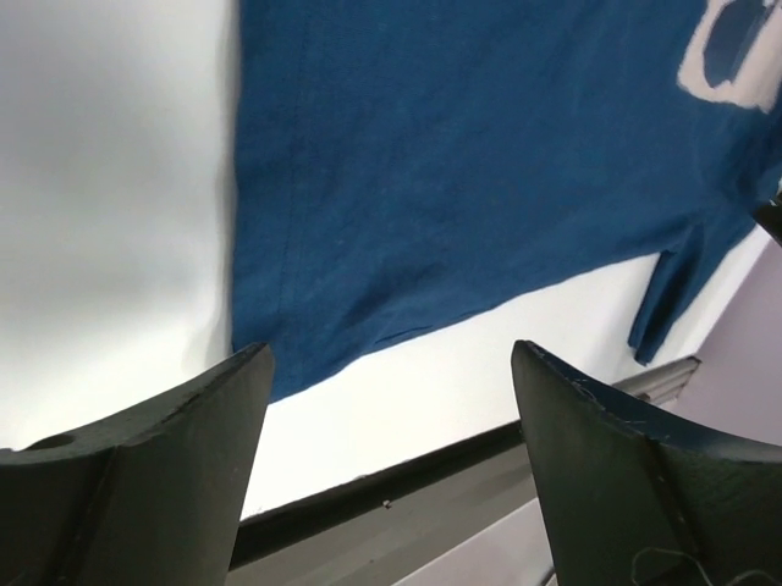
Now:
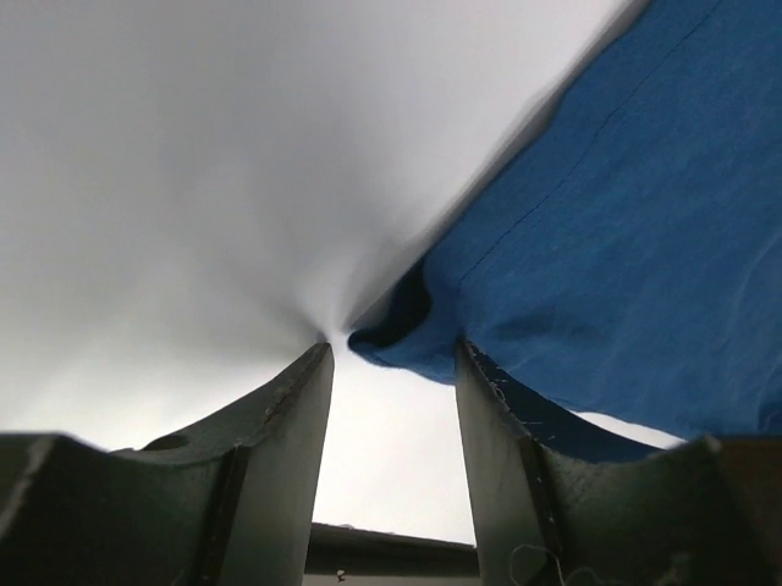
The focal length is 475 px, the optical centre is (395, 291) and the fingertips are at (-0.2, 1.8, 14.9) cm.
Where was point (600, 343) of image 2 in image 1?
[449, 271]
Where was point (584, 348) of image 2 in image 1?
[438, 282]
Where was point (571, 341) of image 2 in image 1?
[419, 287]
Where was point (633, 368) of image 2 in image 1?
[493, 266]
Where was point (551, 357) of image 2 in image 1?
[413, 304]
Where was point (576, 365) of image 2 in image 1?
[443, 294]
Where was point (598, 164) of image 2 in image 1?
[316, 175]
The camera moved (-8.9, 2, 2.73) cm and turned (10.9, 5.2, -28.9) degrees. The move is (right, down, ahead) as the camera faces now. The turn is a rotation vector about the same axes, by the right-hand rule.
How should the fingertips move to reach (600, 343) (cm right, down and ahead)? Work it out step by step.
In image 1: (449, 271)
Lens distortion: small
With the camera's turn undone = (449, 271) rotated by (-10.9, -5.2, 28.9) degrees = (388, 376)
Disparity in x = 388 - 600 = -212 px
Pixels from centre = 388 - 395 = -7 px
Depth = (focal length * move right - pixels from centre * move ahead) / disparity = (475 * (-8.9) - (-7) * 2.73) / (-212) = (-4227.5 - (-19.11)) / (-212) = -4208.39 / (-212) = 19.9 cm
Right of the camera = (x - centre x) * depth / focal length = (600 - 395) * 19.9 / 475 = 8.6 cm
Down from the camera = (y - centre y) * depth / focal length = (343 - 291) * 19.9 / 475 = 2.2 cm
From the fingertips = (right, down, depth) - fingertips = (8.6, 2.2, 19.9) - (-0.2, 1.8, 14.9) = (8.8, 0.4, 5.0) cm
Would closing now pinch that exact spot? no
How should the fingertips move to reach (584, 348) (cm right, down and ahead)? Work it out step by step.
In image 1: (438, 282)
Lens distortion: small
With the camera's turn undone = (438, 282) rotated by (-10.9, -5.2, 28.9) degrees = (373, 381)
Disparity in x = 373 - 584 = -211 px
Pixels from centre = 373 - 395 = -22 px
Depth = (focal length * move right - pixels from centre * move ahead) / disparity = (475 * (-8.9) - (-22) * 2.73) / (-211) = (-4227.5 - (-60.06)) / (-211) = -4167.44 / (-211) = 19.8 cm
Right of the camera = (x - centre x) * depth / focal length = (584 - 395) * 19.8 / 475 = 7.9 cm
Down from the camera = (y - centre y) * depth / focal length = (348 - 291) * 19.8 / 475 = 2.4 cm
From the fingertips = (right, down, depth) - fingertips = (7.9, 2.4, 19.8) - (-0.2, 1.8, 14.9) = (8.1, 0.6, 4.9) cm
Would closing now pinch that exact spot? no
